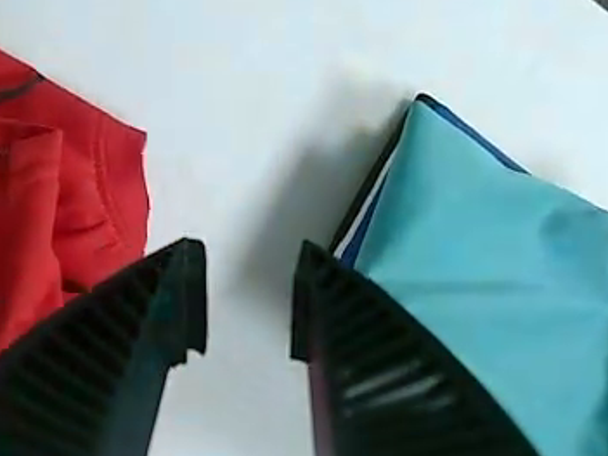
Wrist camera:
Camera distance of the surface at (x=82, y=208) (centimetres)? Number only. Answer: 31.5
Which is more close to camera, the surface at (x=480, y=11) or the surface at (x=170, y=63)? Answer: surface at (x=170, y=63)
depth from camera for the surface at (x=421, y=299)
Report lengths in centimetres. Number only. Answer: 30.3
